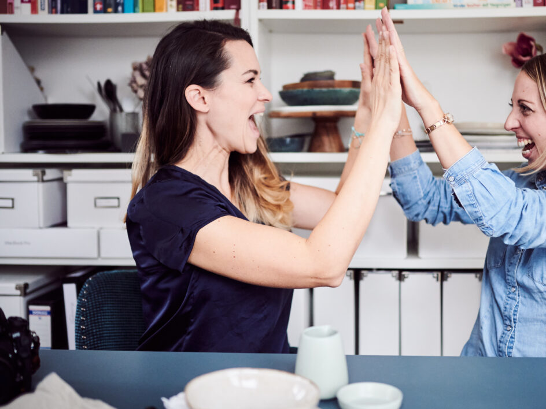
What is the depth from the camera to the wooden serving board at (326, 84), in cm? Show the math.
Edges: (283, 85), (360, 83)
Physical size parallel to the image plane ≈ 26.5 cm
Size in the image = √((360 − 283)² + (85 − 83)²) = 77 px
Focal length ≈ 520 px
Distance from the camera = focal length × physical size / size in the image = 520 × 26.5 / 77 = 179.0 cm
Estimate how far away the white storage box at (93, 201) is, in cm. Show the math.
Edges: (66, 197), (130, 197)
Physical size parallel to the image plane ≈ 22.3 cm
Size in the image = 130 − 66 = 64 px
Distance from the camera = focal length × physical size / size in the image = 520 × 22.3 / 64 = 181.2 cm
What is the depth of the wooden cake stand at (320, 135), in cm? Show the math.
Edges: (268, 115), (355, 114)
Physical size parallel to the image plane ≈ 30.7 cm
Size in the image = √((355 − 268)² + (115 − 114)²) = 87 px
Distance from the camera = focal length × physical size / size in the image = 520 × 30.7 / 87 = 183.5 cm
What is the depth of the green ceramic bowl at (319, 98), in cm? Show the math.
Edges: (280, 97), (359, 96)
Physical size parallel to the image plane ≈ 26.8 cm
Size in the image = √((359 − 280)² + (97 − 96)²) = 79 px
Distance from the camera = focal length × physical size / size in the image = 520 × 26.8 / 79 = 176.4 cm
